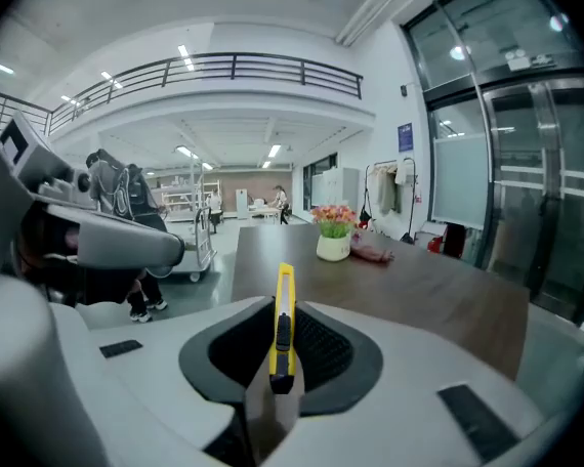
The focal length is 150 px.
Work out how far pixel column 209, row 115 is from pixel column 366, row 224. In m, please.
3.307

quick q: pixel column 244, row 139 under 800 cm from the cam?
yes

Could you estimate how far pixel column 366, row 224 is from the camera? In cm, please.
267.3

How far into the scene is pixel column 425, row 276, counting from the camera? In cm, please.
39.2

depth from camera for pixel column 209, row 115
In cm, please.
196.4

